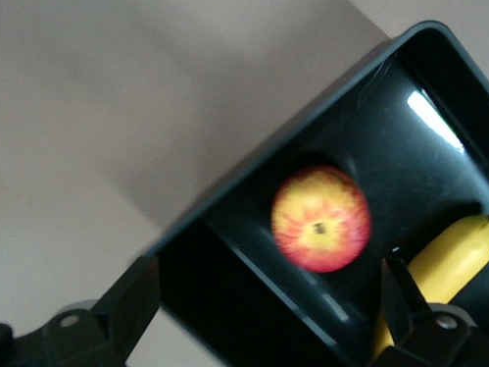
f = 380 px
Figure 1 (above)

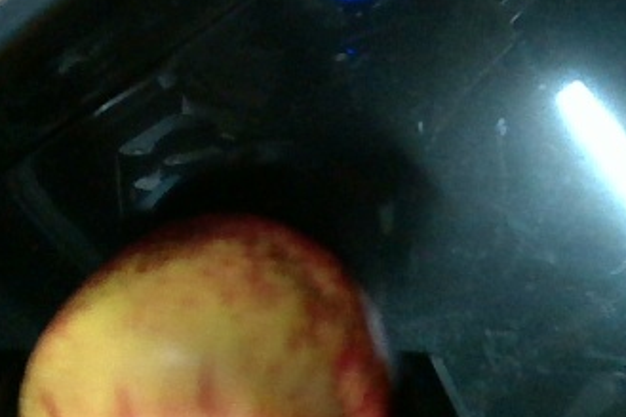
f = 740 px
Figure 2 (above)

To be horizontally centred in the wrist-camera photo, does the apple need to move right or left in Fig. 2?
right
